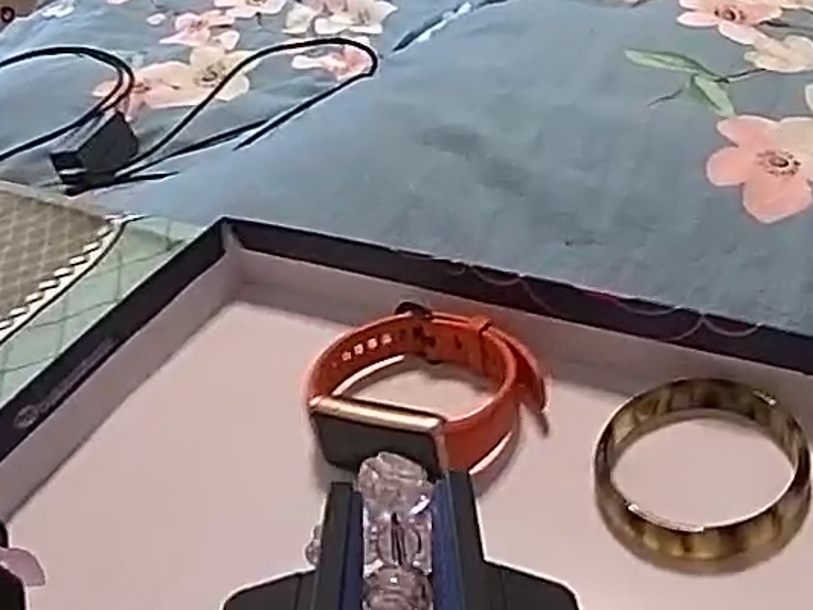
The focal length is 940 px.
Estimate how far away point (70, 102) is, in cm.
82.5
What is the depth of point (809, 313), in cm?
41.0
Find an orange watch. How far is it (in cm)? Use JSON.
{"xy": [354, 432], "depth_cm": 26.7}
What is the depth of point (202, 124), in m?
0.770
